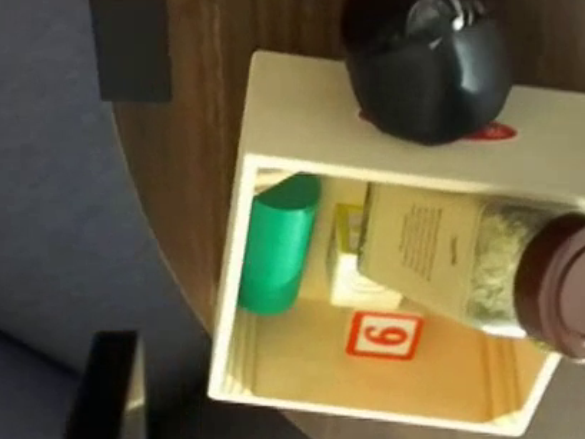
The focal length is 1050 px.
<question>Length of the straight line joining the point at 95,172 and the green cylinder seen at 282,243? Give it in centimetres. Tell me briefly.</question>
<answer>Best guess: 92.6 cm.</answer>
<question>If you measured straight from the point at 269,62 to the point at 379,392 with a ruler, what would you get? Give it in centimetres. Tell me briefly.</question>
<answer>Just about 14.9 cm.</answer>
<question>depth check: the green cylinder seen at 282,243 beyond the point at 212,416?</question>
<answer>no</answer>
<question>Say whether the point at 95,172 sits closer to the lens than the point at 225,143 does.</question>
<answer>no</answer>
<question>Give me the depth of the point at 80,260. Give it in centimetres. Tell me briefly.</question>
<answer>Depth: 140.5 cm.</answer>
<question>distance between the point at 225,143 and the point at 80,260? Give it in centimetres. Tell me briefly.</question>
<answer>About 102.4 cm apart.</answer>
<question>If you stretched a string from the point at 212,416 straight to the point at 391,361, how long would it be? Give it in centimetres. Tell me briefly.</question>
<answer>Looks like 107.5 cm.</answer>
